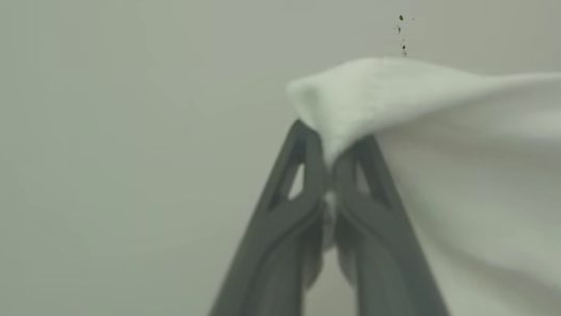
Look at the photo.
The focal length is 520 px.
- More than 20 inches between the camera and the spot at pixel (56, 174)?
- Nope
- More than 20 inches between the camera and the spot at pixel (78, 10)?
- Nope
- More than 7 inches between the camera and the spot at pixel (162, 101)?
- Yep
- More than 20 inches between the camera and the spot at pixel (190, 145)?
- Nope
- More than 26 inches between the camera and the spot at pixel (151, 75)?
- Nope
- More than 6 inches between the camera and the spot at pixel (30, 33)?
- Yep
